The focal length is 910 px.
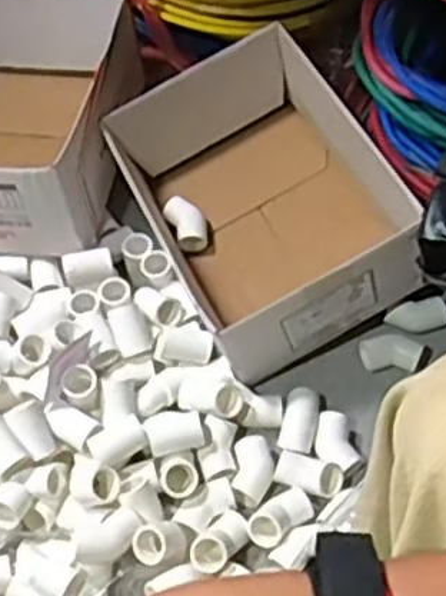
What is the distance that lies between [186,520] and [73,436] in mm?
129

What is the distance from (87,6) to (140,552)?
2.022 ft

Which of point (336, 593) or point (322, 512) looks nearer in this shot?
point (336, 593)

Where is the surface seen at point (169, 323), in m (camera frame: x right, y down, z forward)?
(-0.052, 0.025, 0.891)

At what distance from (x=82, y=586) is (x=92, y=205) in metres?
0.378

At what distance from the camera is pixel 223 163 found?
1030 millimetres

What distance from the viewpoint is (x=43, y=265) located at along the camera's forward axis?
0.957 meters

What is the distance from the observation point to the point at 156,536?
77.6 centimetres

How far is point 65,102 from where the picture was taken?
1.108 m

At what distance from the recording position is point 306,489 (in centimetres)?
82.4

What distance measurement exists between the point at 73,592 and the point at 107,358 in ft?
0.726

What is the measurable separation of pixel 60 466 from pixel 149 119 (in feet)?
1.283

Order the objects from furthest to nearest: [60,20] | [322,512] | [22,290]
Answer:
[60,20], [22,290], [322,512]

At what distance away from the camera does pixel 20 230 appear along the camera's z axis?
93.0 centimetres

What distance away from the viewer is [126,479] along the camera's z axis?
80.6cm

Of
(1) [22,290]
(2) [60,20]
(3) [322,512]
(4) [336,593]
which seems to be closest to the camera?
(4) [336,593]

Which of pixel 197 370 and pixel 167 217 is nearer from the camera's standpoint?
pixel 197 370

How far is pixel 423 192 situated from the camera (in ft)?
2.933

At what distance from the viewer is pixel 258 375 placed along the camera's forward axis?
883 mm

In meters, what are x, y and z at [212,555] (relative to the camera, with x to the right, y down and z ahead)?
(-0.009, 0.219, 0.783)

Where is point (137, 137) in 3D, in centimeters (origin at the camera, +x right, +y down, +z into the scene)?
(-9.4, -17.6, 100.3)

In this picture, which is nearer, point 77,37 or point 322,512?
point 322,512

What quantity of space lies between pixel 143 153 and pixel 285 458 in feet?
1.250
